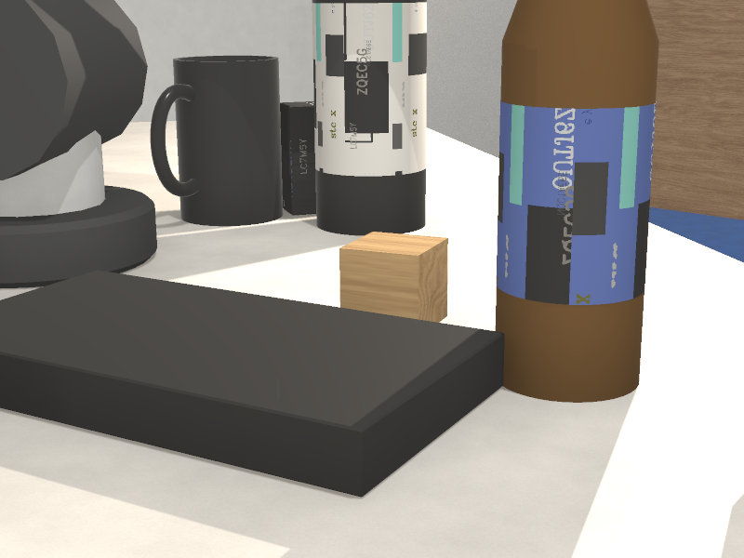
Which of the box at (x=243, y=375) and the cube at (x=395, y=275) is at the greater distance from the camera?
In terms of distance to the camera, between the box at (x=243, y=375) and the cube at (x=395, y=275) the larger belongs to the cube.
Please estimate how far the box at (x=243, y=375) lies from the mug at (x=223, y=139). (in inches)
A string stretched from the box at (x=243, y=375) to the mug at (x=223, y=139) would measure 14.8 inches.
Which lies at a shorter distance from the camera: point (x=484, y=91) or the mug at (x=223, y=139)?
In the depth comparison of point (x=484, y=91) and the mug at (x=223, y=139), the closer one is the mug at (x=223, y=139).
